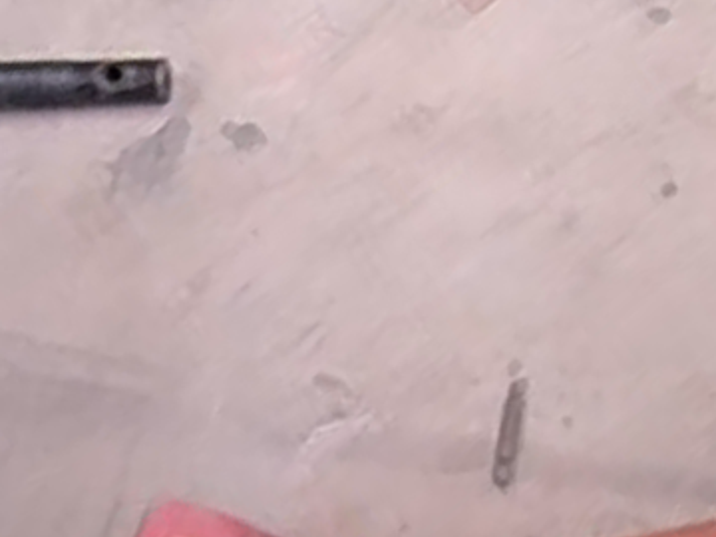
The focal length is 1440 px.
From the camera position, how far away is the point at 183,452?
2.270 feet

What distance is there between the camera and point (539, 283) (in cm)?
71.4

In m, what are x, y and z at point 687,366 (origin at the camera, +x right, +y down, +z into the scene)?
(0.158, 0.048, 0.686)

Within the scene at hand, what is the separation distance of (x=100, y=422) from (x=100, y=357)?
0.109 feet

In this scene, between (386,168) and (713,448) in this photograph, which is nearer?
(713,448)

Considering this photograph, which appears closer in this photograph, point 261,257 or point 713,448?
point 713,448

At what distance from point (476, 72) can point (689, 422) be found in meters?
0.220

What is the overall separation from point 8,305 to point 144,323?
0.224 feet

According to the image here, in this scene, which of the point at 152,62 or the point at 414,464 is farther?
the point at 152,62

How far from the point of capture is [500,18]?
2.553 ft

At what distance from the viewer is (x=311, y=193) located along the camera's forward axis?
0.745 meters

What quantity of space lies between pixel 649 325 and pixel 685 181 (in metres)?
0.082

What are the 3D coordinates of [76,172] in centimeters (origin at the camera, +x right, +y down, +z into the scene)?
(-14.4, -5.0, 76.1)

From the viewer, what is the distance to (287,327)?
0.715 m

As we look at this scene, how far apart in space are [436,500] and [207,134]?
0.756 feet

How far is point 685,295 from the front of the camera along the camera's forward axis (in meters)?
0.702

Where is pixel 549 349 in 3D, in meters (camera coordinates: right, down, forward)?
(0.093, 0.039, 0.697)

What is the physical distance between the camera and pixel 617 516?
65.4 cm

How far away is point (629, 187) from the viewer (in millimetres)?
731

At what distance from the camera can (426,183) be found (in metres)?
0.739

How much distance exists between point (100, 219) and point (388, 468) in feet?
0.653
